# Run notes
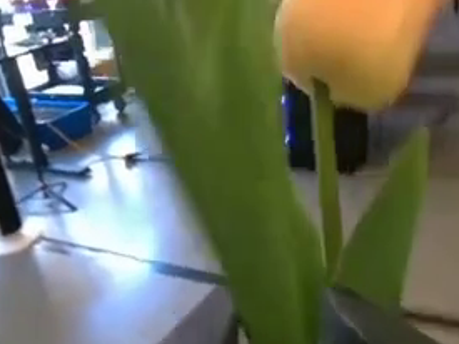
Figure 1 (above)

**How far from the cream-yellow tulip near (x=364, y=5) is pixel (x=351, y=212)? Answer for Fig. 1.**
around 2.52 metres

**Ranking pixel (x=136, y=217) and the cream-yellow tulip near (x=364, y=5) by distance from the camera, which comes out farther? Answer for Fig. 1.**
pixel (x=136, y=217)

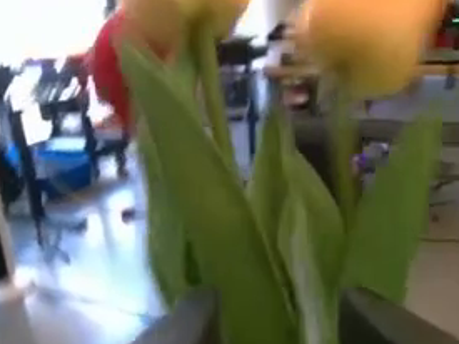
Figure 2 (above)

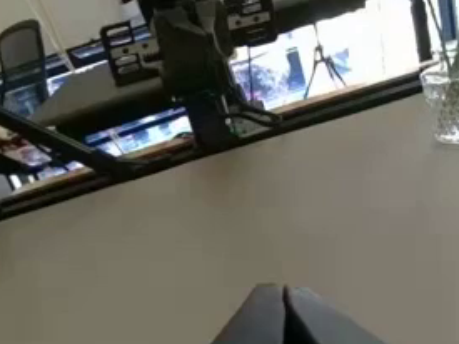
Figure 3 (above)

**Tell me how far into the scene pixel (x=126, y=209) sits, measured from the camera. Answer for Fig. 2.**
around 3.54 metres

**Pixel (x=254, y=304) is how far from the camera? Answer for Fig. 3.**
around 0.09 metres

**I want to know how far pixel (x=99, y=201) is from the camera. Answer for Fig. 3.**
around 0.73 metres

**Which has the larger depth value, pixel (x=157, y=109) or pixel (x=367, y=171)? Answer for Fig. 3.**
pixel (x=157, y=109)

